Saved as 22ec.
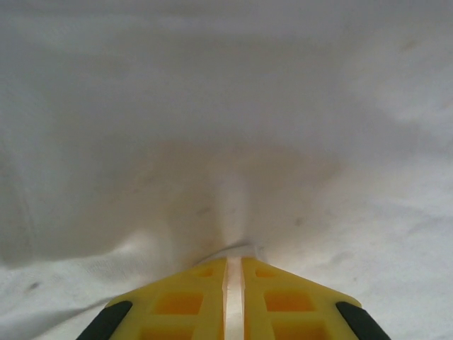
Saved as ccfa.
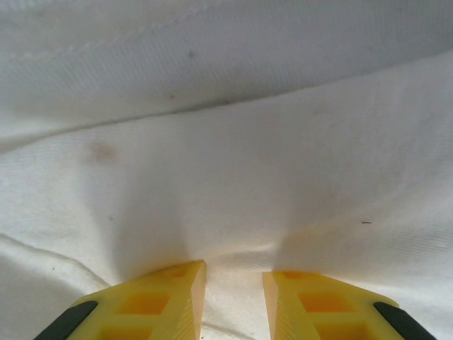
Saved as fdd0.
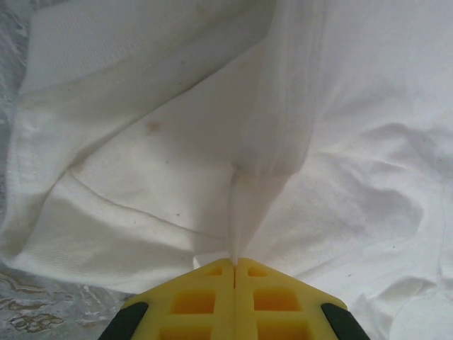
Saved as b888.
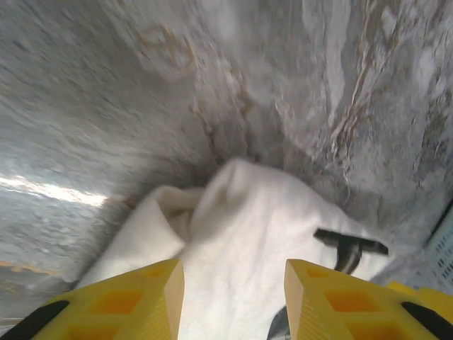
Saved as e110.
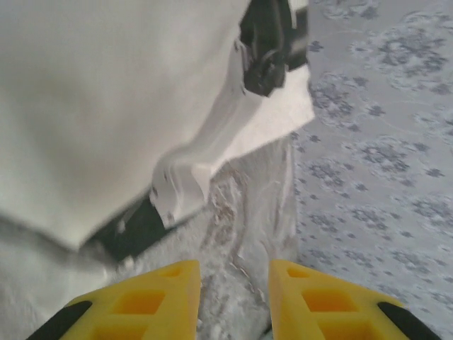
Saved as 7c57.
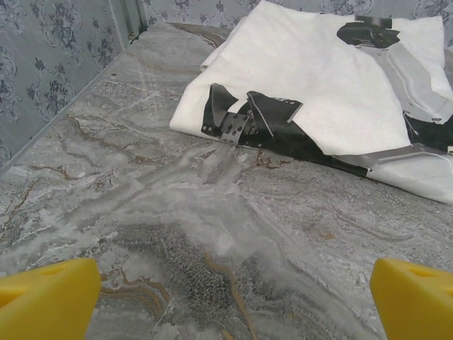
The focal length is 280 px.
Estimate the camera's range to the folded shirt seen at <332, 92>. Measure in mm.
219
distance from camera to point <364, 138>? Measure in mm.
194
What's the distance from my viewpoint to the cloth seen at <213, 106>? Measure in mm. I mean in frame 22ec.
70
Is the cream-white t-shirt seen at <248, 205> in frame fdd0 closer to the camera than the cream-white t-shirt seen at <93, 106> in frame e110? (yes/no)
No.
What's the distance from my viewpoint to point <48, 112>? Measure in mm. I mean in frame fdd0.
99
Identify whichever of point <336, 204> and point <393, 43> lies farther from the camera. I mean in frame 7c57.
point <393, 43>
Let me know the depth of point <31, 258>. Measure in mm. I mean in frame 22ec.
91
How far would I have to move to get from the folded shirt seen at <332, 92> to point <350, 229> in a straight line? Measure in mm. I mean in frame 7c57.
108
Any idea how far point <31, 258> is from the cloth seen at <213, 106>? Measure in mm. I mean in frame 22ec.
79
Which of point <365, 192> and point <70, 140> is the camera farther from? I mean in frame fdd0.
point <365, 192>
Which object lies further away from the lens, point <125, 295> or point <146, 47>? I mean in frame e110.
point <146, 47>
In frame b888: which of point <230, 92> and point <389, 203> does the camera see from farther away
point <389, 203>
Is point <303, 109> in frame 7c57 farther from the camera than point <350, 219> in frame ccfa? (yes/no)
Yes.
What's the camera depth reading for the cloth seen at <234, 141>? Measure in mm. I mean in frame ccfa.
66
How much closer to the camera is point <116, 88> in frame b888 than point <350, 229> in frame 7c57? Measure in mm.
84
